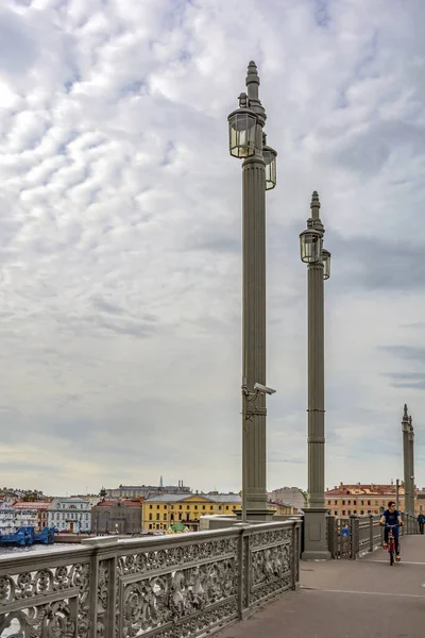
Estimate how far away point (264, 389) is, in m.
13.320
